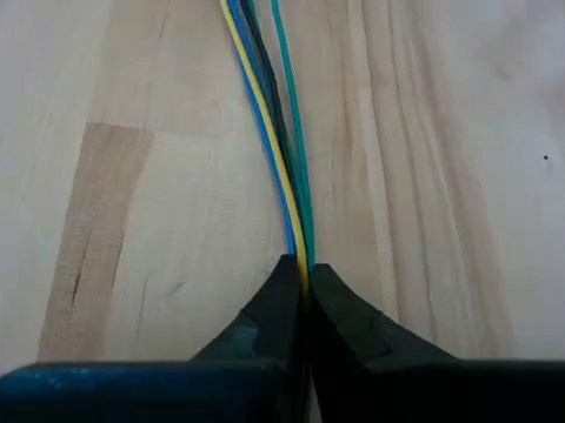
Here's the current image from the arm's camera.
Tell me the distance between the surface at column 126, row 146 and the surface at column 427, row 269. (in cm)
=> About 8.5 cm, straight-line.
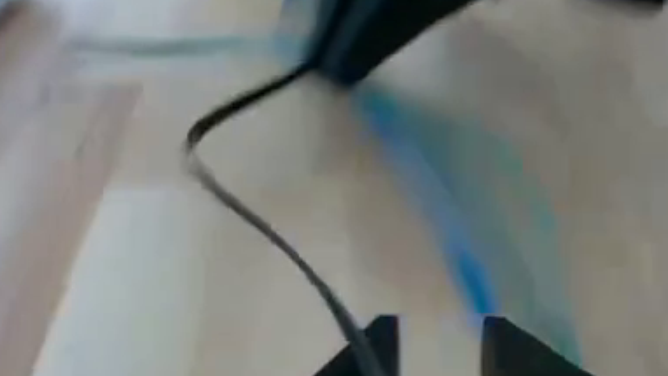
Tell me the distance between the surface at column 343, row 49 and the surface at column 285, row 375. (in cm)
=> About 12.1 cm, straight-line.
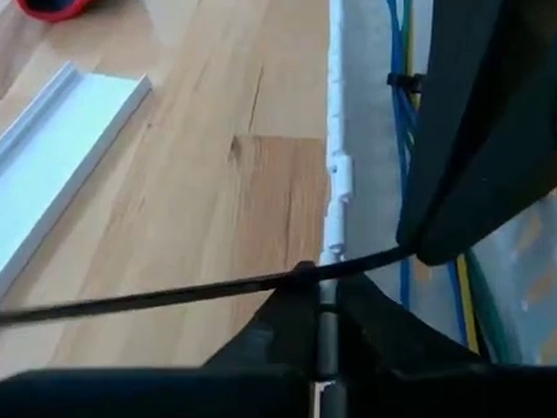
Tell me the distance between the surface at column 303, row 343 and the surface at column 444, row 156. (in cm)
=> About 5.1 cm, straight-line.
